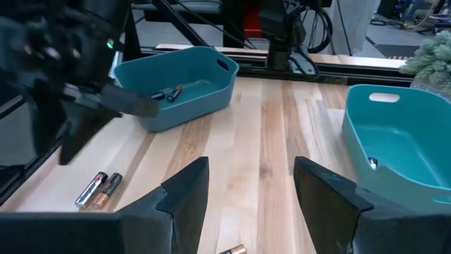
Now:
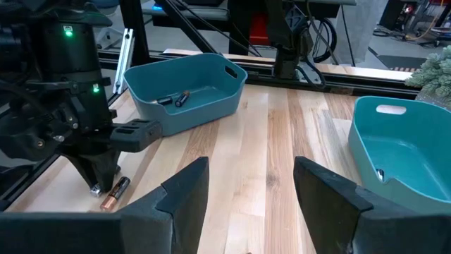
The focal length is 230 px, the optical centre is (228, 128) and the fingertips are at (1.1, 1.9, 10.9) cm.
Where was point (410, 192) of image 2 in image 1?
[402, 179]
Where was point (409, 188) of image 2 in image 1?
[401, 176]
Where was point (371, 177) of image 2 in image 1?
[363, 165]
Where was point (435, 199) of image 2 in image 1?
[427, 185]
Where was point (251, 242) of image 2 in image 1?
[244, 234]
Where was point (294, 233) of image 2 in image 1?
[287, 225]
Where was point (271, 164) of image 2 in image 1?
[264, 156]
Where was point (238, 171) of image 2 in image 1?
[231, 164]
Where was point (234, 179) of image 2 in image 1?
[227, 172]
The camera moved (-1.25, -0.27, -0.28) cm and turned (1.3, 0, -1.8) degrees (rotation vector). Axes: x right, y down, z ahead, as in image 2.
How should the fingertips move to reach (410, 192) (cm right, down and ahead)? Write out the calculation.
Same point in image 1: (402, 179)
Lens distortion: small
Corrected for the turn = (402, 179) rotated by (-1.3, 0, 1.8) degrees = (401, 190)
Parallax in x = 401 - 410 = -9 px, too small to triangulate
Estimated depth ≈ 23.5 cm
Right of the camera ≈ 18.8 cm
Down from the camera ≈ 6.6 cm
Offset = (right, down, depth) - fingertips = (18.8, 6.6, 23.5) - (1.1, 1.9, 10.9) = (17.7, 4.7, 12.6) cm
Between the fingers? no
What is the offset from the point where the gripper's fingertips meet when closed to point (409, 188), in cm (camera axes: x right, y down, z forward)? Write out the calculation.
Same point in image 1: (401, 176)
Lens distortion: small
Corrected for the turn = (401, 176) rotated by (-1.3, 0, 1.8) degrees = (400, 187)
Parallax in x = 400 - 409 = -9 px, too small to triangulate
Estimated depth ≈ 23.4 cm
Right of the camera ≈ 18.7 cm
Down from the camera ≈ 6.2 cm
Offset = (right, down, depth) - fingertips = (18.7, 6.2, 23.4) - (1.1, 1.9, 10.9) = (17.6, 4.3, 12.5) cm
Between the fingers? no
